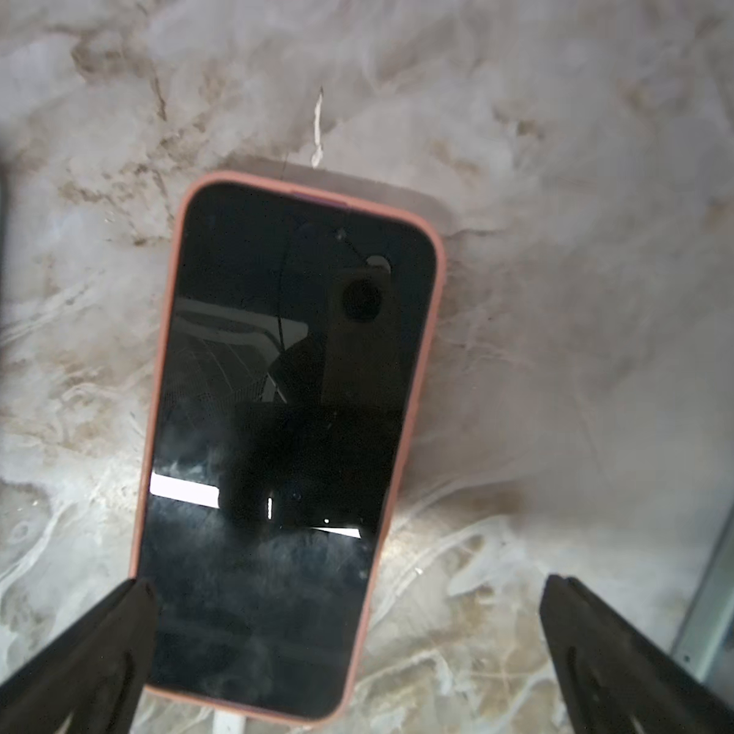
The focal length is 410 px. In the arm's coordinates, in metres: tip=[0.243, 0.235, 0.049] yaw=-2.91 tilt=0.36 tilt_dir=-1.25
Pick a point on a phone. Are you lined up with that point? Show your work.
Phone: pixel (307, 273)
Going straight down, the gripper lands at: (359, 537)
Error right in the image ≈ -0.015 m
Error up in the image ≈ 0.071 m
Image right, in the arm's axes = (cos(yaw), sin(yaw)) = (cos(-2.91), sin(-2.91)) = (-0.973, -0.230)
Image up, in the arm's axes = (-sin(yaw), cos(yaw)) = (0.230, -0.973)
Move = error right × image right + error up × image up = -0.015 × (-0.973, -0.230) + 0.071 × (0.230, -0.973) = (0.031, -0.066) m
Goal = tip + move = (0.243, 0.235) + (0.031, -0.066) = (0.274, 0.169) m
Length of the move = √(0.031² + (-0.066)²) = 0.073 m
Lined up (within 0.02 m)? 0.073 ≥ 0.02, so no
